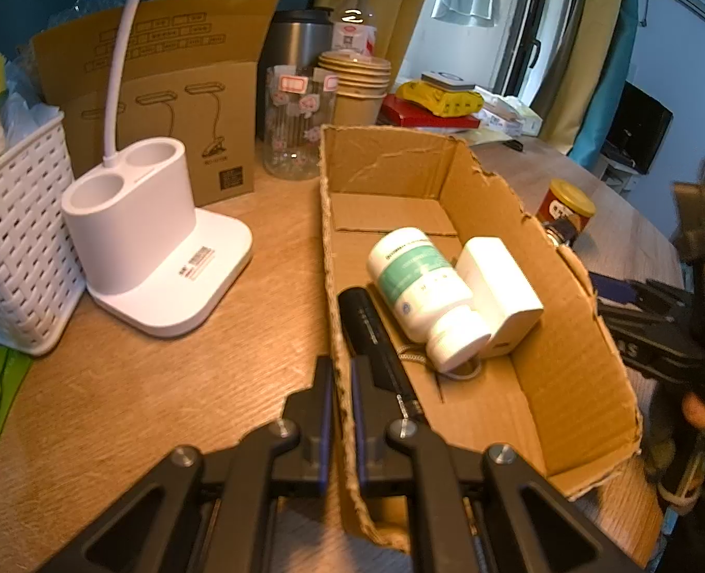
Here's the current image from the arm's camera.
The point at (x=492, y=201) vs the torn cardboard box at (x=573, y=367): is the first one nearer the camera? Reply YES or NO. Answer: NO
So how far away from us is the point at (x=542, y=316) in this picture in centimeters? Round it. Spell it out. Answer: sixteen centimetres
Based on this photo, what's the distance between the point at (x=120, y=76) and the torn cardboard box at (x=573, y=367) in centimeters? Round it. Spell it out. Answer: twenty-eight centimetres
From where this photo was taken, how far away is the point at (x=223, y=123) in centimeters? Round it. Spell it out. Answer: twenty-one centimetres
